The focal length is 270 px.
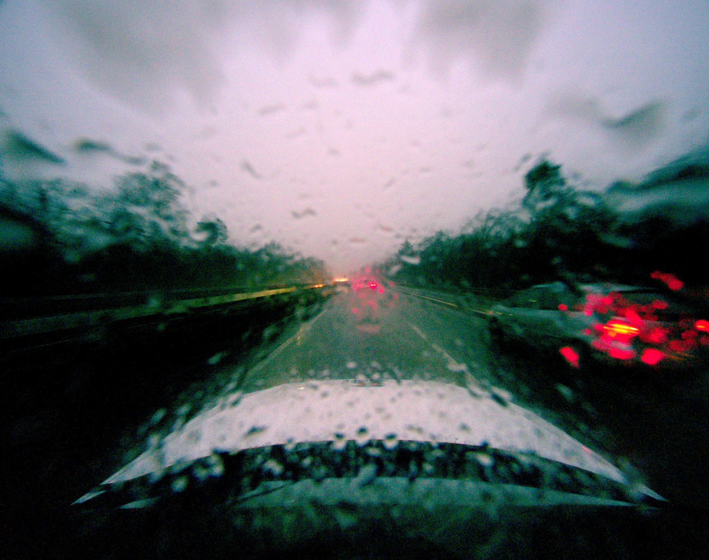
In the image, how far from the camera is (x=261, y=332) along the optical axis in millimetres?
7467

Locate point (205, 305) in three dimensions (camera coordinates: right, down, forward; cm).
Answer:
(-409, 70, 706)

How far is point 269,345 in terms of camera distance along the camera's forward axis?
6.32 meters

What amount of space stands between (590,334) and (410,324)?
17.5ft

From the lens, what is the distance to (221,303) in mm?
8330

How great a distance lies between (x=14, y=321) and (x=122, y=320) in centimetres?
133

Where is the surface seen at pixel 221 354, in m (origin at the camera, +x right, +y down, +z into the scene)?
(-2.77, 1.51, 5.35)

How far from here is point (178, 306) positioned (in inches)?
223

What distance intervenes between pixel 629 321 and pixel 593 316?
1.86 feet

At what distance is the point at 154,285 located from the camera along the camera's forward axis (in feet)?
132

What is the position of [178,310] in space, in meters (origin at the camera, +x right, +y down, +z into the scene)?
(-4.08, 0.72, 5.98)

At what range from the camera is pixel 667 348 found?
2794 millimetres

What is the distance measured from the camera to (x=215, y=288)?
7.89 meters

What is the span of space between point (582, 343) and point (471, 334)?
133 inches

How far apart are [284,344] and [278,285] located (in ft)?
20.4

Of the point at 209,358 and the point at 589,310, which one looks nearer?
the point at 589,310

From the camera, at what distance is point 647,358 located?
3053 mm

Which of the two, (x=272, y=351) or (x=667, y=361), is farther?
(x=272, y=351)

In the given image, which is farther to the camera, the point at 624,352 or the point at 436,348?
the point at 436,348

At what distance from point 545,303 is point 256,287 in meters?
8.69

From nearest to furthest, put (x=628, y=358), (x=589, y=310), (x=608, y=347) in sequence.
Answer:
(x=628, y=358), (x=608, y=347), (x=589, y=310)

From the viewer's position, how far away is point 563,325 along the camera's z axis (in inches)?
168

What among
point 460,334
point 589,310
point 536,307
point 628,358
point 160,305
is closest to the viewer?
point 628,358
